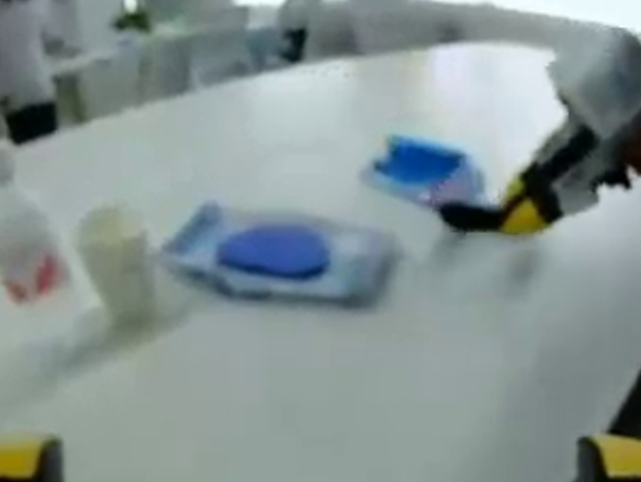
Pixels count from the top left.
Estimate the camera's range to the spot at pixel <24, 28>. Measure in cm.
approximately 201.4 cm
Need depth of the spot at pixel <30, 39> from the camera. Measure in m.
approximately 2.081 m
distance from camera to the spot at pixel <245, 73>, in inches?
approximately 107.4 in
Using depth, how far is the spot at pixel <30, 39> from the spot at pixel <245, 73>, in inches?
approximately 55.0 in
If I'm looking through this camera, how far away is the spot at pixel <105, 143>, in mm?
approximately 815 mm
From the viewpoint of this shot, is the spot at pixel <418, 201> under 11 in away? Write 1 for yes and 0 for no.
0
